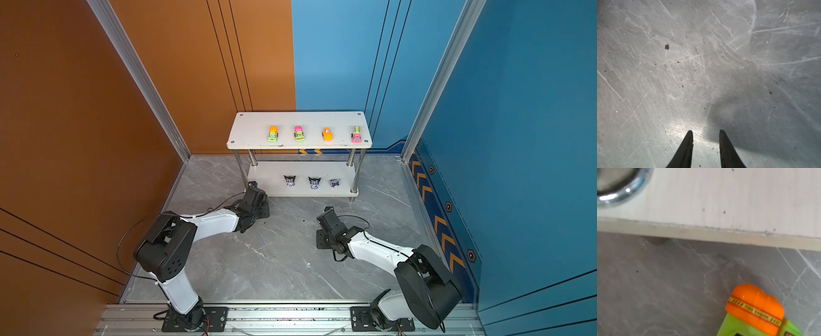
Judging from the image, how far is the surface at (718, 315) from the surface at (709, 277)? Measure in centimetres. 2.1
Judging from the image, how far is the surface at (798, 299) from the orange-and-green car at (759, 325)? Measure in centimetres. 4.0
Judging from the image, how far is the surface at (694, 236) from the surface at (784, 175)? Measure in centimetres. 4.0
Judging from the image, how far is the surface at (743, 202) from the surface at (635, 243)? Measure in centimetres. 8.9
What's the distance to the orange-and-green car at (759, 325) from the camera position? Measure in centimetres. 10.7
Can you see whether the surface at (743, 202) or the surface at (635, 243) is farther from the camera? surface at (635, 243)
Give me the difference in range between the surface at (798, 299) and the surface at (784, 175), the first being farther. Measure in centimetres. 5.3
